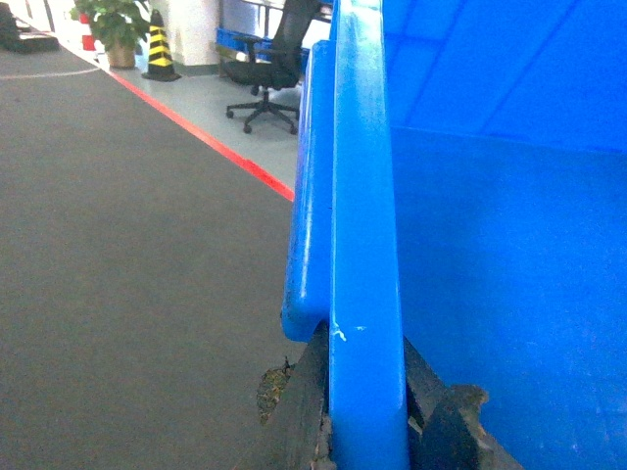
1. the depth at the surface at (157, 380)?
a: 371 mm b: 728 mm
a: 371 mm
2. Is it the case that the surface at (31, 177) lies farther from the camera than the surface at (425, 147)?
a: Yes b: No
a: Yes
3. Compared with the surface at (447, 405), is the surface at (533, 330) farther from the camera?
a: No b: Yes
b: Yes
4. Tell me which of the surface at (491, 260) and the surface at (252, 196) is more distant from the lens.
a: the surface at (491, 260) b: the surface at (252, 196)
b: the surface at (252, 196)
